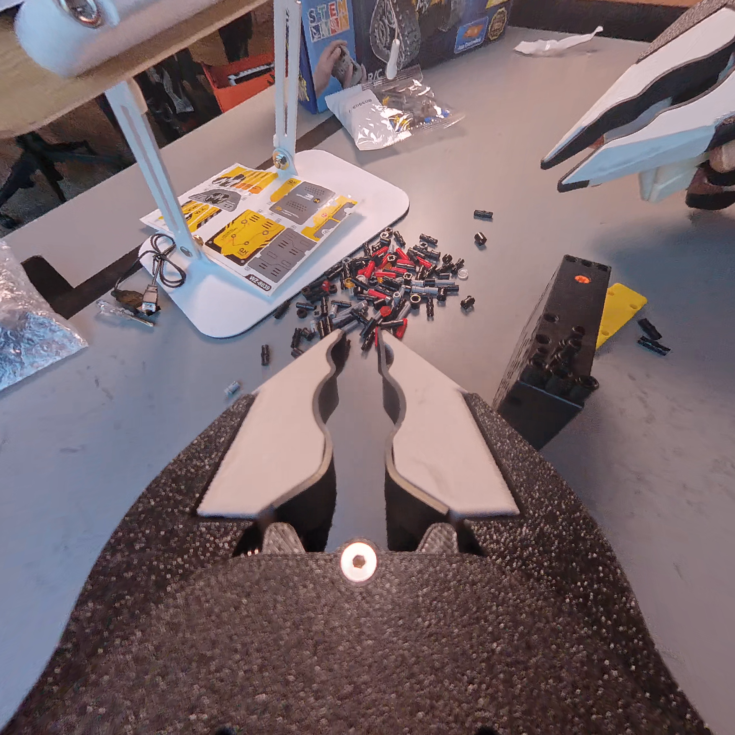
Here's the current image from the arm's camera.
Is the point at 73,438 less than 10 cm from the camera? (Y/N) N
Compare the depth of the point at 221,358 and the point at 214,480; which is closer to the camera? the point at 214,480
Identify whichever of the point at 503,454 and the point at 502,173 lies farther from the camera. the point at 502,173
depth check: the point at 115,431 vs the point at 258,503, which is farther the point at 115,431
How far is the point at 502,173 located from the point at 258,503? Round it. 36 cm
